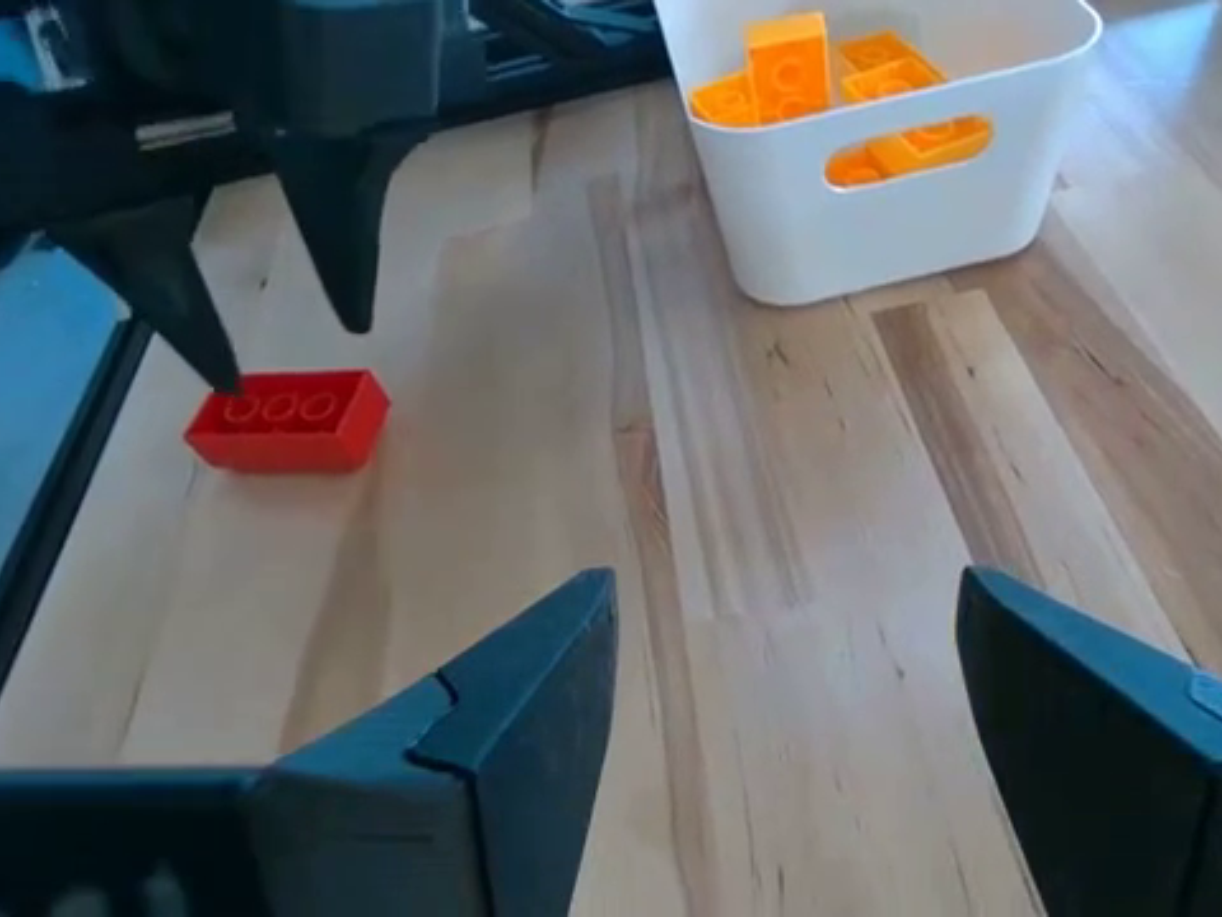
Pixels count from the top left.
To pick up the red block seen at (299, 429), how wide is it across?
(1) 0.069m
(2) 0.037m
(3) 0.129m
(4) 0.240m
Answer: (2)
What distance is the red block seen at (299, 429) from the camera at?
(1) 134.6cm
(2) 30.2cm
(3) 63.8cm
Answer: (2)
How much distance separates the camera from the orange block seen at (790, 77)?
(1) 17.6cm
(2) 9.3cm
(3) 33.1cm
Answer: (3)
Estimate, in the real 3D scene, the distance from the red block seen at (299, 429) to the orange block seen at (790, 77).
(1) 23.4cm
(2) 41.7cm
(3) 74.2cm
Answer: (1)
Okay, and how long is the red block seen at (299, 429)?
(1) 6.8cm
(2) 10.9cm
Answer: (1)
